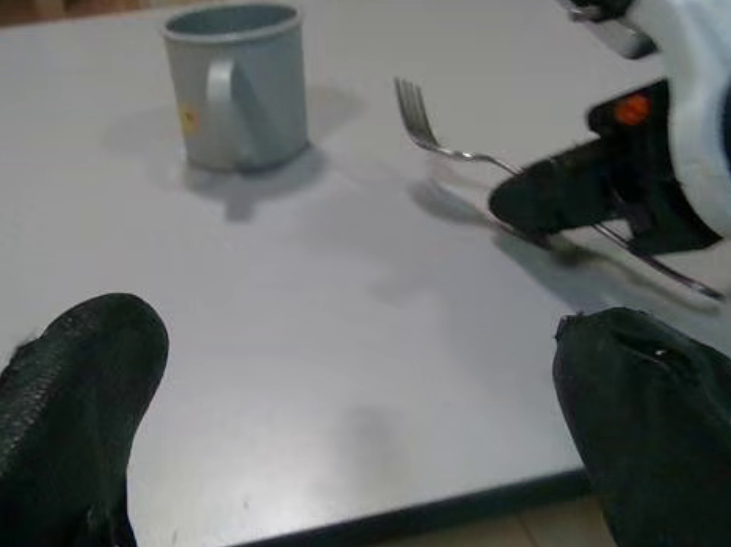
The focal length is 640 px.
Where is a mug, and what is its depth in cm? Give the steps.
Location: (234, 55)
Endpoints: (175, 90), (303, 82)
Size in pixels = sqrt((303 - 175)**2 + (90 - 82)**2) = 128 px
Actual size ~ 7.2 cm
Distance from the camera = focal length * actual size / size in pixels = 640 * 7.2 / 128 = 36.0 cm
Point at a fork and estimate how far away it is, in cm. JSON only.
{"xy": [410, 94], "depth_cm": 38.5}
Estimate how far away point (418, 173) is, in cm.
35.5
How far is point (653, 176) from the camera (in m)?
0.200
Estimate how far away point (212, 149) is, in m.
0.363
